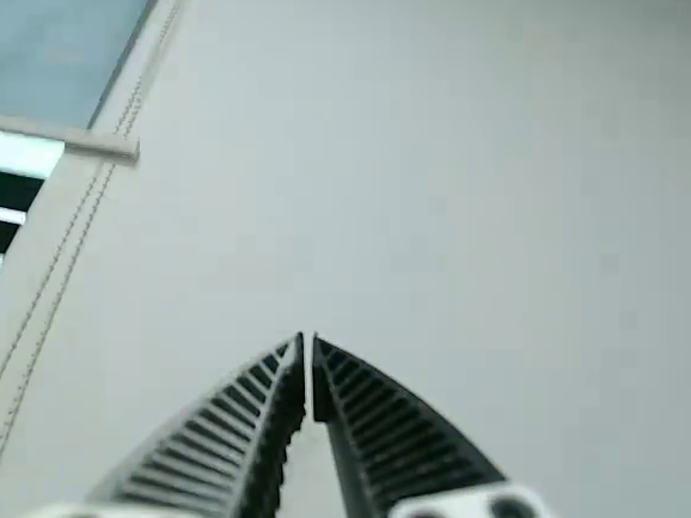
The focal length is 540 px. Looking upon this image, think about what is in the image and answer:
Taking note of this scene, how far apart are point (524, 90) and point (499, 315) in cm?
32.9

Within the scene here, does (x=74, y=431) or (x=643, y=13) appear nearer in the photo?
(x=74, y=431)

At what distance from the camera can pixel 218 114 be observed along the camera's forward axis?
62.8cm

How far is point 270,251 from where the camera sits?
0.545 m

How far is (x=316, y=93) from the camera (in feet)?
2.170

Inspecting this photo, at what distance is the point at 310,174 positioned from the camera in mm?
599

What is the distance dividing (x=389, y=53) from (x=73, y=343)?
511mm

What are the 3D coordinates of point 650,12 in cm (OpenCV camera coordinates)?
(46.7, -37.6, 81.8)

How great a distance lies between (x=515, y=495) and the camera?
0.075 metres

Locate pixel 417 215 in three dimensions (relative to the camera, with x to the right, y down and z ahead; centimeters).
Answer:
(7.9, -4.7, 58.7)

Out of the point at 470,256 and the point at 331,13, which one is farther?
the point at 331,13

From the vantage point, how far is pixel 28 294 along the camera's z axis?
0.493 meters

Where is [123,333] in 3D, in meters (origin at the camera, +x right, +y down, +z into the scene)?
(-0.198, 0.066, 0.486)

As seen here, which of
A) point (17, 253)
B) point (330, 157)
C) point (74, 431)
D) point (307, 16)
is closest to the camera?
point (74, 431)

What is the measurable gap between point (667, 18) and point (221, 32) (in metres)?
0.666

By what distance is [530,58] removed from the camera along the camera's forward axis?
2.408ft

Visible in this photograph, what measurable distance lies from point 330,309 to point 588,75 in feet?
1.631

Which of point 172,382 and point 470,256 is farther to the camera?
point 470,256

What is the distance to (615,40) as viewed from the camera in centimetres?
77.3

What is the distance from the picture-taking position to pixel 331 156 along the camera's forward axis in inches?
24.20

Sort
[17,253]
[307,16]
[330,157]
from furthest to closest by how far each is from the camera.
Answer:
1. [307,16]
2. [330,157]
3. [17,253]

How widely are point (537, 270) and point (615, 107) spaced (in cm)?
29.1

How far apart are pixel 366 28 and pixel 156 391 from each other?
53.8 centimetres
